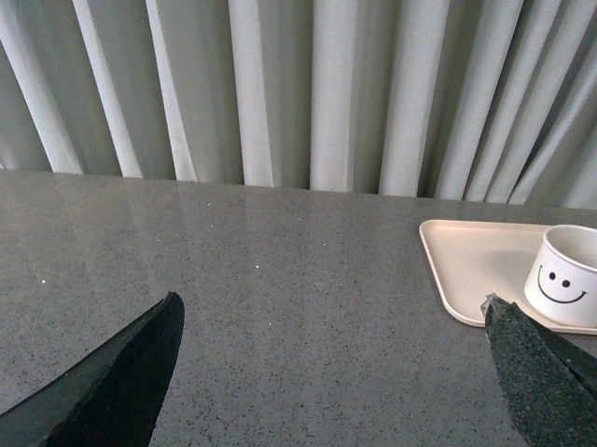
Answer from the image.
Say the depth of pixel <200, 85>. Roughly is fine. 63 cm.
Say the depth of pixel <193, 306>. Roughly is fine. 44 cm.
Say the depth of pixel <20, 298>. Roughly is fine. 45 cm.
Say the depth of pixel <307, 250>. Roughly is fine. 54 cm.
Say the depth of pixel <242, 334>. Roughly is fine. 40 cm.
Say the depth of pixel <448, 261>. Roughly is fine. 52 cm.
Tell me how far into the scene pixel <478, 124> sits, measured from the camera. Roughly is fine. 59 cm.
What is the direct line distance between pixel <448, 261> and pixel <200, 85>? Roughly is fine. 49 cm.
